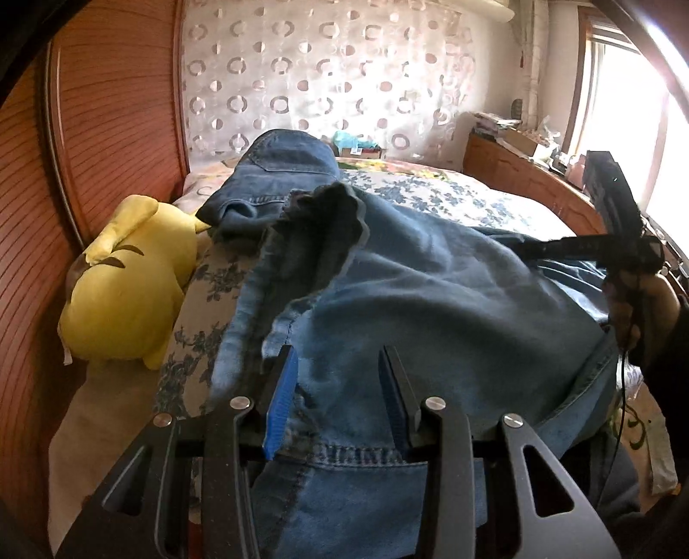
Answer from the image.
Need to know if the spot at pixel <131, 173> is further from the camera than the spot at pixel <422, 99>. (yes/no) no
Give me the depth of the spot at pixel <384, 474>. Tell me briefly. The camera sees the spot at pixel <384, 474> at a depth of 0.10 meters.
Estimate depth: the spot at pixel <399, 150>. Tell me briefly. From the viewpoint of this photo, the spot at pixel <399, 150> is 1.93 meters away.
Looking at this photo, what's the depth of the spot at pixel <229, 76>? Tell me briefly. Along the camera's viewing axis, the spot at pixel <229, 76> is 1.36 meters out.
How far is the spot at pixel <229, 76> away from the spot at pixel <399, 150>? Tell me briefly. From the spot at pixel <229, 76> to the spot at pixel <399, 150> it is 1.48 meters.
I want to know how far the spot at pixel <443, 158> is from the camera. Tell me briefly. The estimated depth of the spot at pixel <443, 158> from the camera is 1.98 meters.
